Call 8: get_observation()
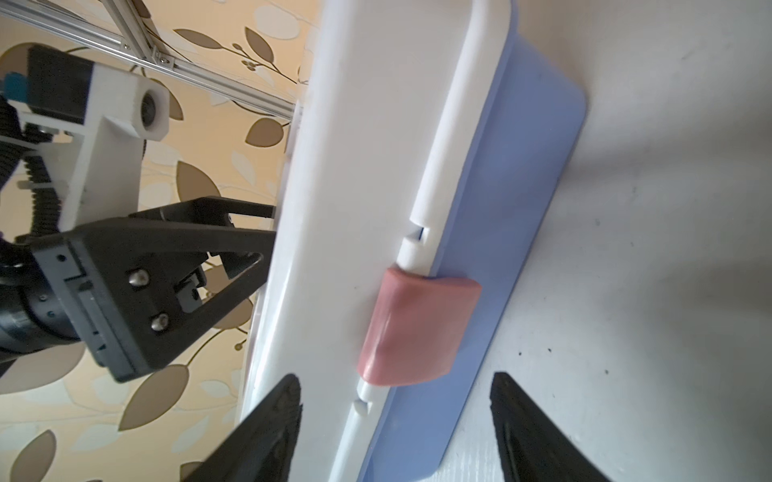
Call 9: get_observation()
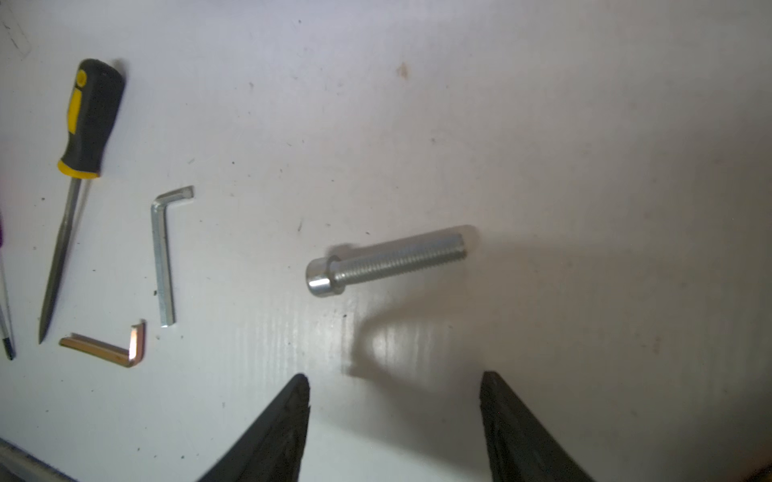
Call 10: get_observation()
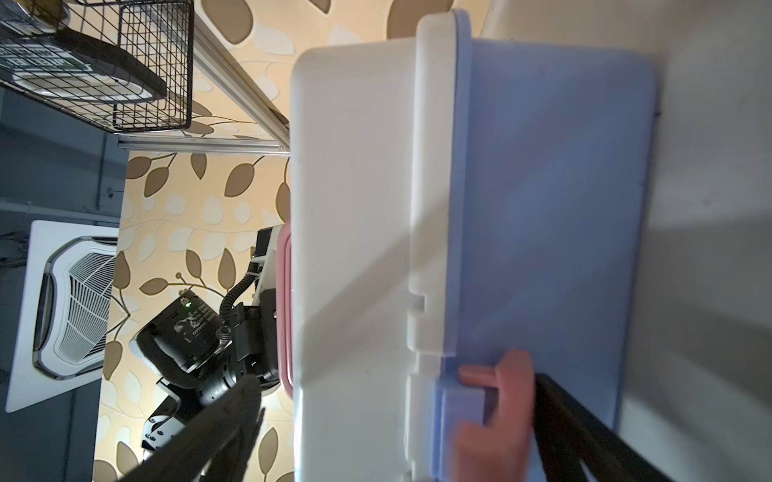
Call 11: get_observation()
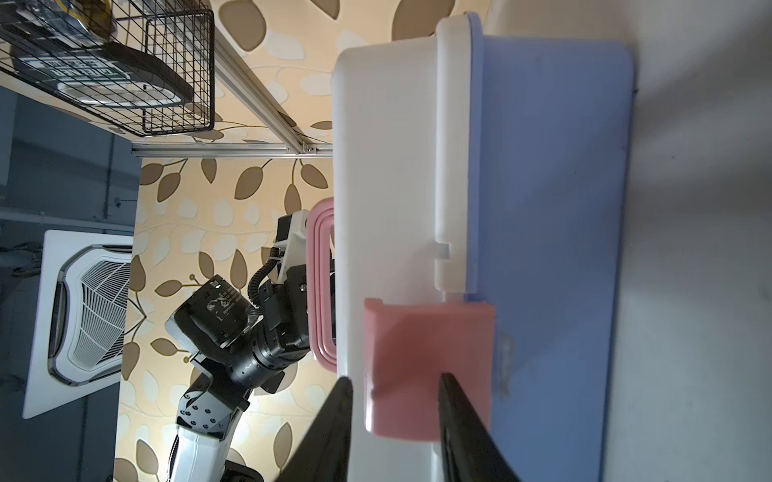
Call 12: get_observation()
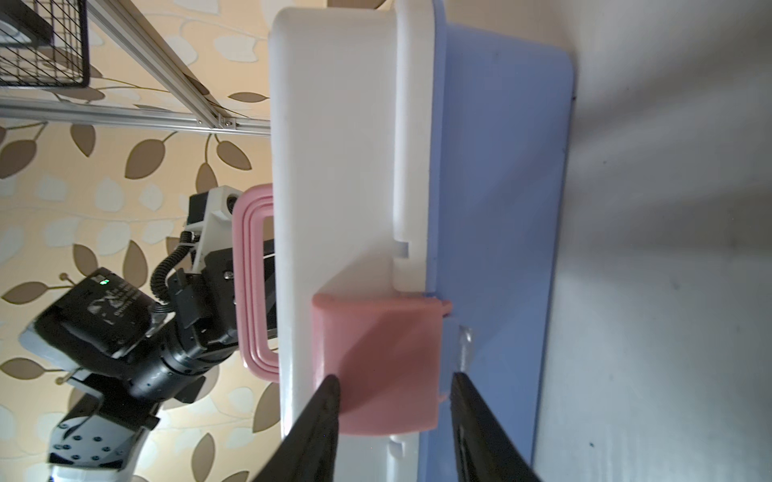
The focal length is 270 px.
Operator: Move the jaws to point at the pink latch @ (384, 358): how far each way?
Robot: left 0.2 centimeters and up 0.7 centimeters
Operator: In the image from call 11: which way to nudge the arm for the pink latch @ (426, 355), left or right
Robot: right
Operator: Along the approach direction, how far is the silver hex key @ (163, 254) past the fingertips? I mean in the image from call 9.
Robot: 6.1 centimeters
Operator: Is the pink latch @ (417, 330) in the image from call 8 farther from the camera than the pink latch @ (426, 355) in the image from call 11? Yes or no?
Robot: yes
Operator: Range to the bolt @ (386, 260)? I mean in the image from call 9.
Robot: 10.6 centimeters
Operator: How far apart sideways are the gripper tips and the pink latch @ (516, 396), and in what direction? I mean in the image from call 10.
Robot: right 3.8 centimeters
